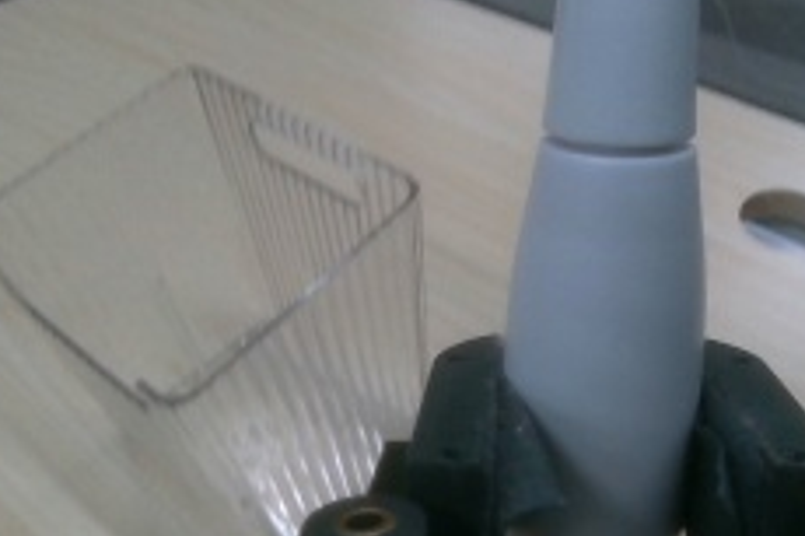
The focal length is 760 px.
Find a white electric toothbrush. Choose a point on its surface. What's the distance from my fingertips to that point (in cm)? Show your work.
Where the fingertips would meet: pixel (580, 390), depth ≈ 11.2 cm
White electric toothbrush: pixel (607, 282), depth ≈ 8.1 cm
Forward = object depth − fingertip depth = 8.1 − 11.2 = -3.1 cm
Right of the fingertips ≈ 0.0 cm
Down from the fingertips ≈ -1.3 cm
Total distance = √(forward² + right² + down²) = √((-3.1)² + 0.0² + (-1.3)²) = 3.4 cm
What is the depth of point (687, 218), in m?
0.082
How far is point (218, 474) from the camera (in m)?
0.206
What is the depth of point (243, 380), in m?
0.191
